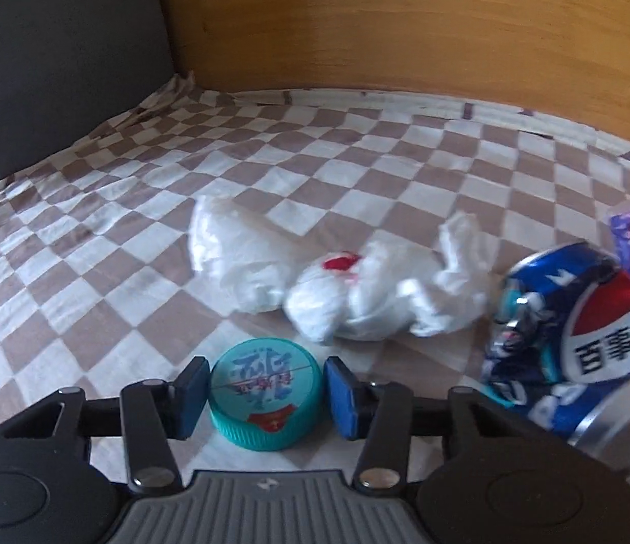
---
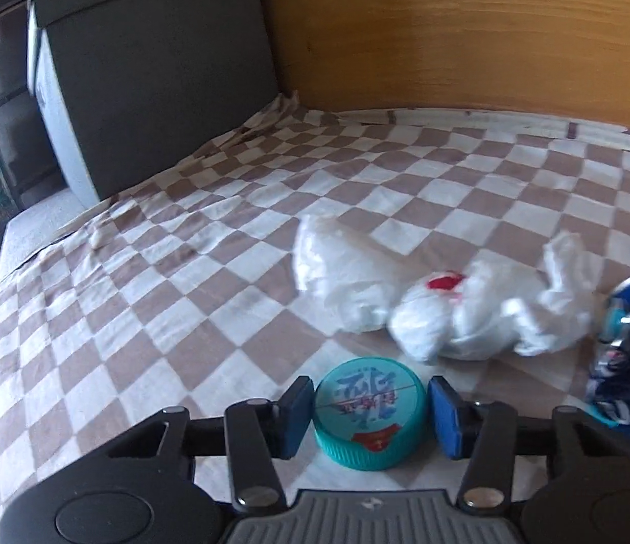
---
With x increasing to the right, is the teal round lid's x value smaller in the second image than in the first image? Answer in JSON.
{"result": "no"}

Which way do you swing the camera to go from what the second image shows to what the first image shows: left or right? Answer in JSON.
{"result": "right"}

